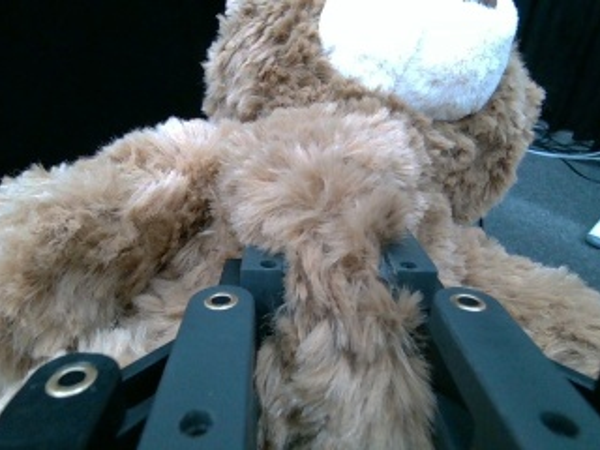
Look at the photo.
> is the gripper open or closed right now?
it's partly open, with some of the plush between its fingers.
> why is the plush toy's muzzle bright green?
it isn't green, the muzzle is white.
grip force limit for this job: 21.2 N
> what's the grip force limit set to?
the grip force limit is 21.2 N.
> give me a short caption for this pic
robot gripper at a fluffy teddy bear
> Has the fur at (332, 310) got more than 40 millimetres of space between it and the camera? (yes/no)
yes
